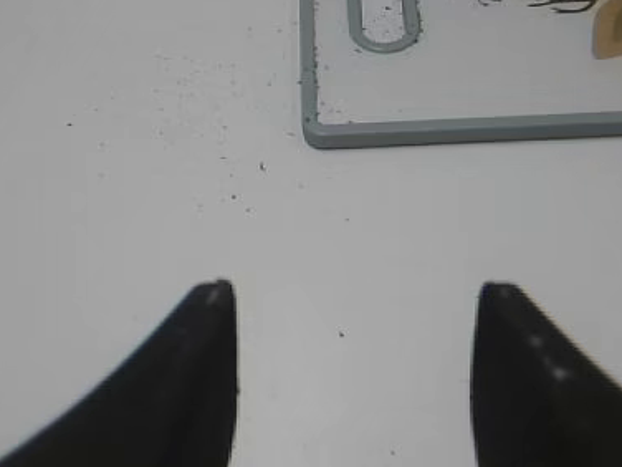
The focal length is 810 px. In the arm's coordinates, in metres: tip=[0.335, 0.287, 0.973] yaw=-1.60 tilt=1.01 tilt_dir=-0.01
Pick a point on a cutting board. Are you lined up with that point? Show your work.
Cutting board: at (568, 128)
Where the gripper would land if lowered straight down: below the picture
Offset right in the picture ≈ 0.104 m
Offset up in the picture ≈ 0.202 m
Picture right, in the arm's axes = (cos(yaw), sin(yaw)) = (cos(-1.60), sin(-1.60)) = (-0.029, -1.000)
Picture up, in the arm's axes = (-sin(yaw), cos(yaw)) = (1.000, -0.029)
Move = offset right * picture right + offset up * picture up = 0.104 * (-0.029, -1.000) + 0.202 * (1.000, -0.029) = (0.199, -0.110) m
Goal = tip + move = (0.335, 0.287) + (0.199, -0.110) = (0.534, 0.177) m
Length of the move = sqrt(0.199^2 + (-0.110)^2) = 0.227 m
Lined up (within 0.02 m)? 0.227 >= 0.02, so no
